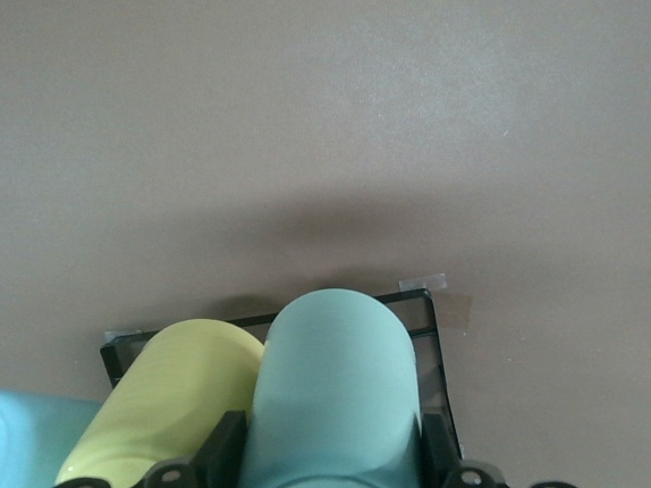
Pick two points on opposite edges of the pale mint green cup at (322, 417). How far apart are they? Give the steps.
Physical size ≈ 5.6 cm
Edge pixels: (252, 417), (420, 417)
Size in pixels = 420 − 252 = 168 px
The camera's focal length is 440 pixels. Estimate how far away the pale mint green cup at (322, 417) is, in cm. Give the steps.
Distance from the camera = focal length × physical size / size in pixels = 440 × 5.6 / 168 = 14.7 cm
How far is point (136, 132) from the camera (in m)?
0.268
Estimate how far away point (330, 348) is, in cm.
15.7
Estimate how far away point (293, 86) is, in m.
0.259
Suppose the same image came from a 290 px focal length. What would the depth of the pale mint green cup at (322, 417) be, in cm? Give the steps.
Distance from the camera = focal length × physical size / size in pixels = 290 × 5.6 / 168 = 9.7 cm
